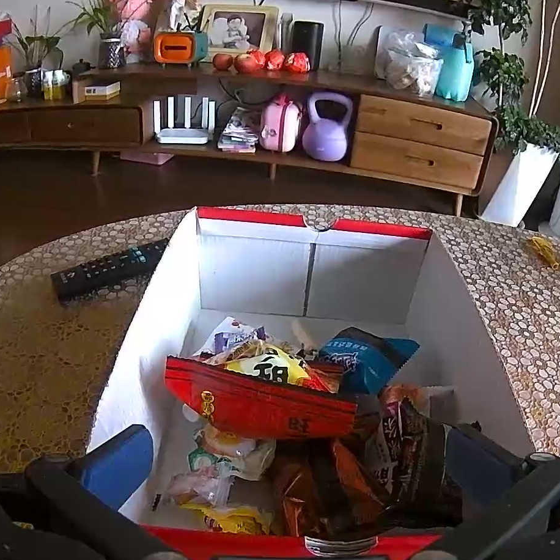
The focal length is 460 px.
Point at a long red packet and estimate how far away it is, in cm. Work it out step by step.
Pixel: (263, 401)
Opposite edges: (165, 384), (354, 431)
Span in pixels = √((354 − 165)² + (431 − 384)²) = 195 px
Actual span ≈ 10.7 cm
Distance from the camera = focal length × actual span / span in pixels = 460 × 10.7 / 195 = 25.2 cm
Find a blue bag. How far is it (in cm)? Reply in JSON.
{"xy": [367, 362], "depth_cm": 32.1}
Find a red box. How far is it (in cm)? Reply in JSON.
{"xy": [315, 230], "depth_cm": 37.3}
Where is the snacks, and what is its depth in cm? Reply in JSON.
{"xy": [299, 414], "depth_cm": 23.3}
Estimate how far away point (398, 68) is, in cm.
144.0
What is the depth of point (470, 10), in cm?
130.2
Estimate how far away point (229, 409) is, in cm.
24.5
